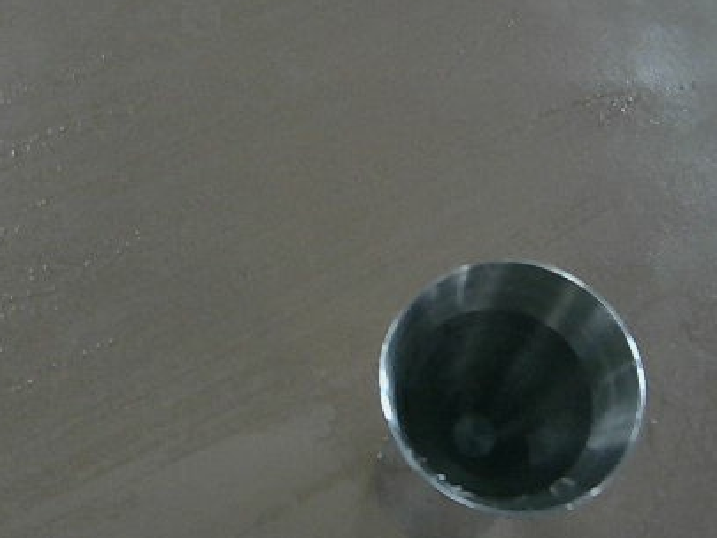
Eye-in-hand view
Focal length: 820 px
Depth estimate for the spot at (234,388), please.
26.0 cm

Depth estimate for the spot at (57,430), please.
25.5 cm

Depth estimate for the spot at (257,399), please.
25.9 cm

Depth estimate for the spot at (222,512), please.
24.6 cm

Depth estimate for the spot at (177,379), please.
26.1 cm

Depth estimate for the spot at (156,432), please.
25.5 cm

